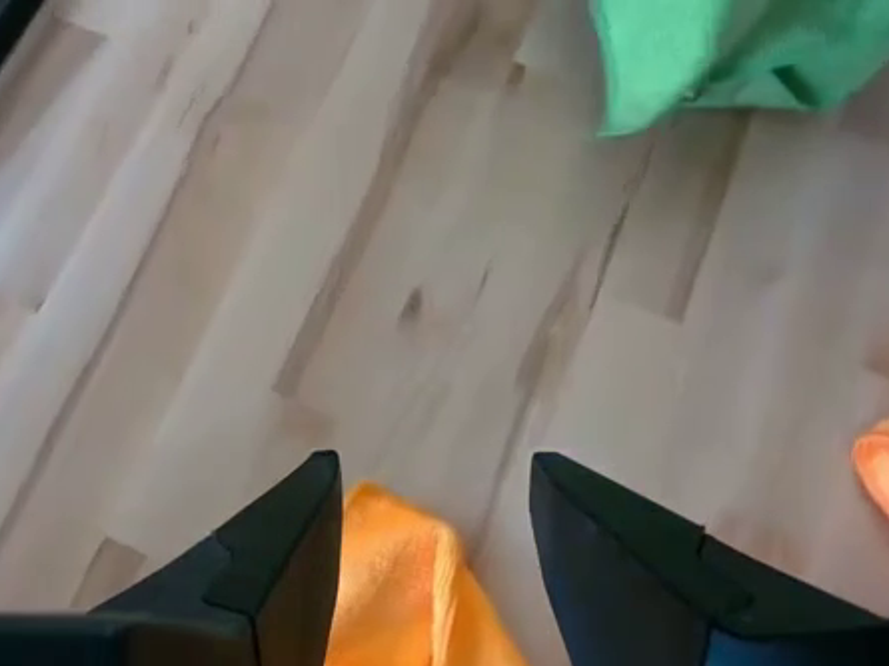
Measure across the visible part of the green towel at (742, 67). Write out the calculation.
True size ≈ 12.4 cm
Opposite edges: (606, 67), (880, 67)
Apparent size = 880 - 606 = 274 px
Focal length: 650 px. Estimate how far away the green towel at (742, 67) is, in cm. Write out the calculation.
Distance from the camera = focal length * true size / apparent size = 650 * 12.4 / 274 = 29.4 cm
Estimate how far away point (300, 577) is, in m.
0.07
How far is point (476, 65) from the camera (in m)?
0.36
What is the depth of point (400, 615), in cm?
28.7
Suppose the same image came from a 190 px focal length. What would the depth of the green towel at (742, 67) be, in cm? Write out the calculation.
Distance from the camera = focal length * true size / apparent size = 190 * 12.4 / 274 = 8.6 cm
